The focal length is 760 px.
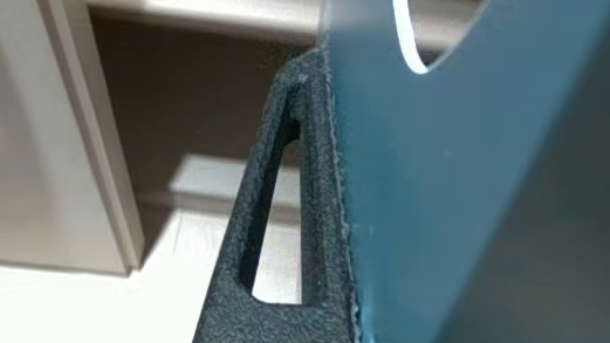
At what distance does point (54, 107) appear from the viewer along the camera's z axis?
2.010 ft

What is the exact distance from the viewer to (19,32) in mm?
523

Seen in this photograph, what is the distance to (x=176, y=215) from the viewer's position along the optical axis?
1.004 m

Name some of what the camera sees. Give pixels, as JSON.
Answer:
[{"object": "sign", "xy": [562, 164]}]

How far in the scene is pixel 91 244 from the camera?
2.868 ft

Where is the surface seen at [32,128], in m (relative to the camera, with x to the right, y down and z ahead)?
(-0.237, -0.038, 0.642)

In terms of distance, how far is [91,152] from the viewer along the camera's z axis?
688 millimetres

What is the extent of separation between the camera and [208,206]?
992 mm

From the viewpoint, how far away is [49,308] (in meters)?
0.942

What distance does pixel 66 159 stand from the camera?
69.3 cm

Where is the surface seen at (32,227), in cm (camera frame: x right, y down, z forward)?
(-30.9, 6.3, 84.4)
